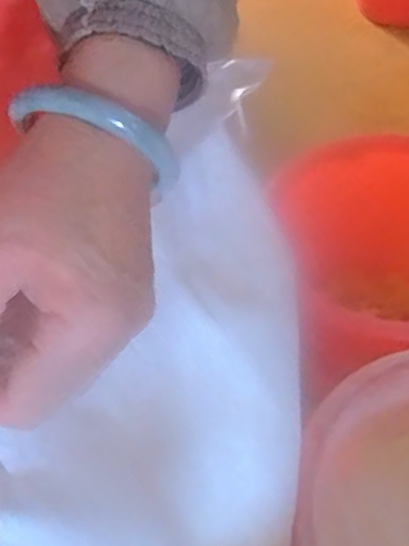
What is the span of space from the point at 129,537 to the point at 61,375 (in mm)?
150

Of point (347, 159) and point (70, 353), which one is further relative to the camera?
point (347, 159)

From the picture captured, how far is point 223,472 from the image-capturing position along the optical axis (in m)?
0.391

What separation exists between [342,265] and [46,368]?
78.6 centimetres

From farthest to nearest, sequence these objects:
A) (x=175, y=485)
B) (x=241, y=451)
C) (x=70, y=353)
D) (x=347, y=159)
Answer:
(x=347, y=159), (x=241, y=451), (x=175, y=485), (x=70, y=353)

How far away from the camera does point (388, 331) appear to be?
0.696 metres

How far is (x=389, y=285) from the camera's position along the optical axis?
0.928 meters

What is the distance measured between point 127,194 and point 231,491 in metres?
0.230

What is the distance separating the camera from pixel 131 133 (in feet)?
0.737

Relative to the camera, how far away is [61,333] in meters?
0.218

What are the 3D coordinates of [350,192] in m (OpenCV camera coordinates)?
(0.208, -0.115, 0.926)

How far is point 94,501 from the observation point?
0.323 meters

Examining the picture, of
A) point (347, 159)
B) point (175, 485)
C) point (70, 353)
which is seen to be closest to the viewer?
point (70, 353)

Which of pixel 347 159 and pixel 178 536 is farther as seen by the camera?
pixel 347 159

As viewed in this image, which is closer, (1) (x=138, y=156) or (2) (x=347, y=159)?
(1) (x=138, y=156)

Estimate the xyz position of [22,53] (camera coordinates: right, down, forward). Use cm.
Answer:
(-12.0, -14.5, 42.2)

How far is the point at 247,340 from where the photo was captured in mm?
405

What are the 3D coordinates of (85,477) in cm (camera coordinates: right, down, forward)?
(-5.4, 9.1, 31.9)

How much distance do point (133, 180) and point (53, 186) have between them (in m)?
0.028

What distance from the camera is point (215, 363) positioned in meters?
0.386

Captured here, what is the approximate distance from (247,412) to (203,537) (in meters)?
0.069

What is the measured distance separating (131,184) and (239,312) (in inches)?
7.39

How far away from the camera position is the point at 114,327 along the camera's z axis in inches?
9.01
